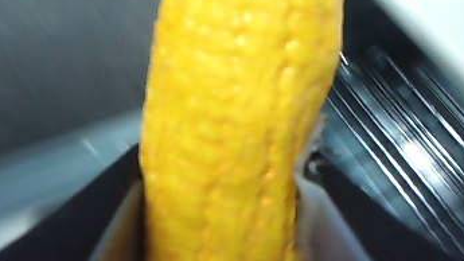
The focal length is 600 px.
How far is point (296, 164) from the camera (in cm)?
10.9
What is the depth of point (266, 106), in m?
0.10
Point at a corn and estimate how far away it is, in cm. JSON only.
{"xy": [246, 88], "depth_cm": 10.2}
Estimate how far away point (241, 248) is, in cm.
10.5
